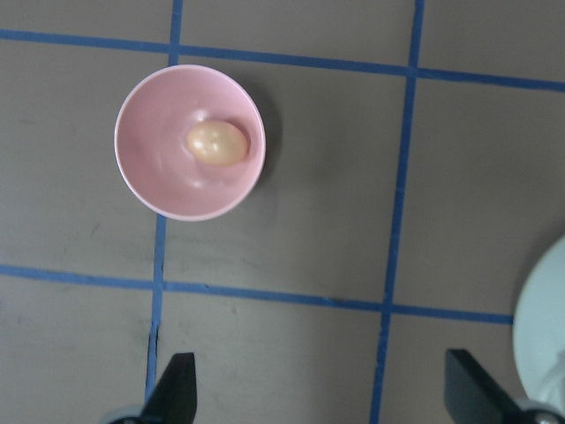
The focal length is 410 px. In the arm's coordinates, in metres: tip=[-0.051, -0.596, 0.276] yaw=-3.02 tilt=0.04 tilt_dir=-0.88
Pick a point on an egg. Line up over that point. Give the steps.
Egg: pixel (216, 141)
Going straight down, the gripper lands at: (302, 250)
Gap right in the image ≈ -0.080 m
Gap up in the image ≈ 0.109 m
Image right, in the arm's axes = (cos(yaw), sin(yaw)) = (cos(-3.02), sin(-3.02)) = (-0.993, -0.121)
Image up, in the arm's axes = (-sin(yaw), cos(yaw)) = (0.121, -0.993)
Move = gap right × image right + gap up × image up = -0.080 × (-0.993, -0.121) + 0.109 × (0.121, -0.993) = (0.093, -0.099) m
Target = tip + move = (-0.051, -0.596) + (0.093, -0.099) = (0.042, -0.695) m
Distance to move = √(0.093² + (-0.099)²) = 0.136 m
Lined up before the move (within 0.02 m)? 0.136 ≥ 0.02, so no
